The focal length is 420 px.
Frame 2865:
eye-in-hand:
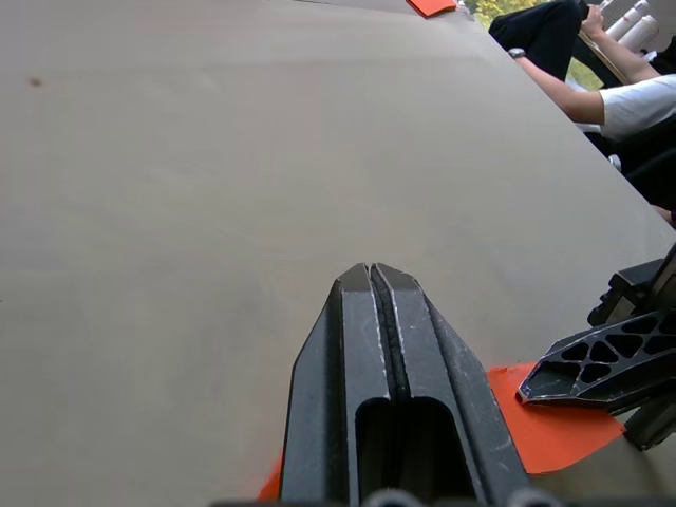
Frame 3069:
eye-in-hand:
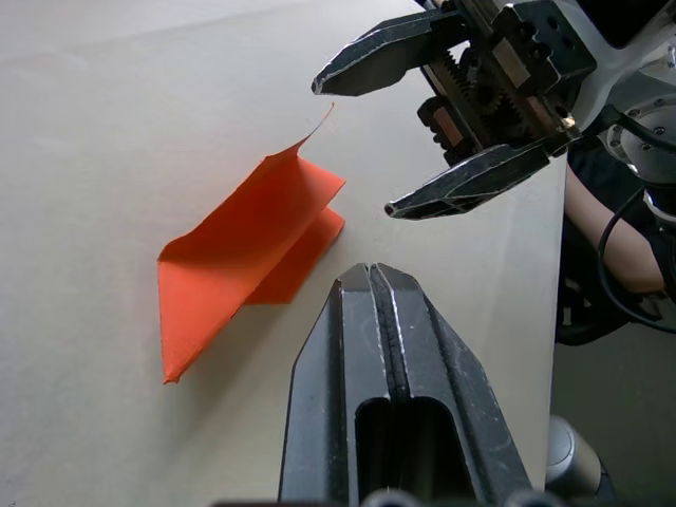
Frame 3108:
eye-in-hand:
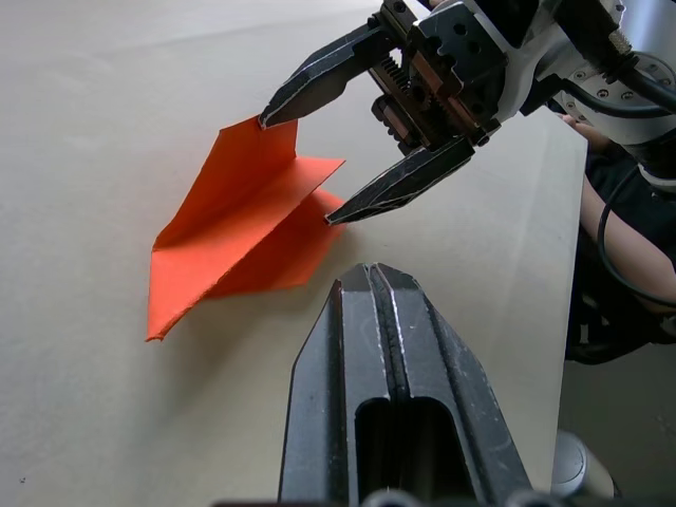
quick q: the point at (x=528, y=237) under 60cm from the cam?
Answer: Yes
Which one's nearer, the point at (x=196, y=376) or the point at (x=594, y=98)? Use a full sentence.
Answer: In this photo, of the point at (x=196, y=376) and the point at (x=594, y=98), the one closer to the camera is the point at (x=196, y=376).
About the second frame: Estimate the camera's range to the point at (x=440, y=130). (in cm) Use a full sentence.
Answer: The picture puts the point at (x=440, y=130) at a depth of 19.5cm.
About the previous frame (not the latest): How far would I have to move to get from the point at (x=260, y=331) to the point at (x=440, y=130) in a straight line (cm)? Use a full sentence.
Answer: The 3D distance between the point at (x=260, y=331) and the point at (x=440, y=130) comes to 12.6cm.
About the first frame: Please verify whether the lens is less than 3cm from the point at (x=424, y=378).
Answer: No
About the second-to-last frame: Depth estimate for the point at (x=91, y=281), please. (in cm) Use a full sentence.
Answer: From where the picture was taken, the point at (x=91, y=281) is about 17.4cm away.
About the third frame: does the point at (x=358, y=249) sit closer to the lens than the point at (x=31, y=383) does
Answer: No
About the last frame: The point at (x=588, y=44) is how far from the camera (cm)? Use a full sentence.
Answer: Seen from the camera, the point at (x=588, y=44) lies at a depth of 15.1cm.
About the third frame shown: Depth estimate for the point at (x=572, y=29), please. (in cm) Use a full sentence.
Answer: By my estimate, the point at (x=572, y=29) is 15.4cm from the camera.
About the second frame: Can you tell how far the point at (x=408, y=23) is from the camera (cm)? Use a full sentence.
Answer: From where the picture was taken, the point at (x=408, y=23) is about 16.7cm away.
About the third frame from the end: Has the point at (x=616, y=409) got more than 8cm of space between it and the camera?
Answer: Yes
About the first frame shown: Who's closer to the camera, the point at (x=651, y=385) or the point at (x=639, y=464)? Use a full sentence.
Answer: Of the two, the point at (x=651, y=385) and the point at (x=639, y=464), the one nearest the camera is the point at (x=651, y=385).
